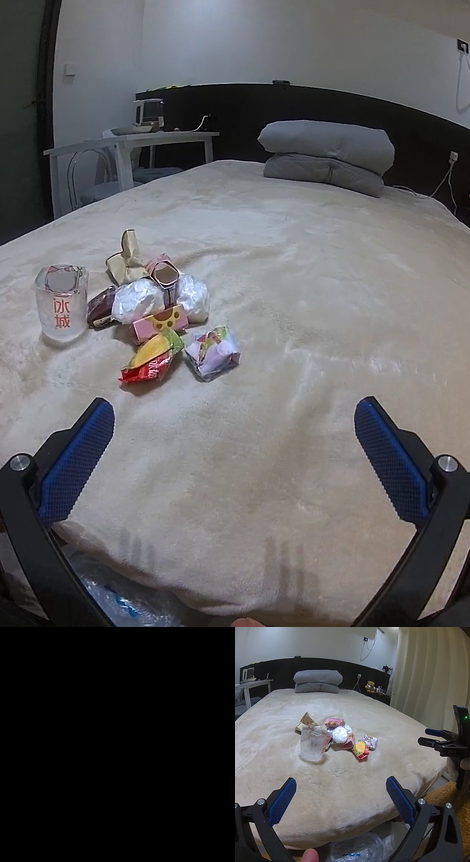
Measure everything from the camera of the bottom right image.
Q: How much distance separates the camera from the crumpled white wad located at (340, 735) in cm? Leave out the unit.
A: 32.1
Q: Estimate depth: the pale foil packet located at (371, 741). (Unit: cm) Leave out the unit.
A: 37.0
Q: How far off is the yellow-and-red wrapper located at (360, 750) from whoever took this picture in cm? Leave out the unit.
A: 32.1
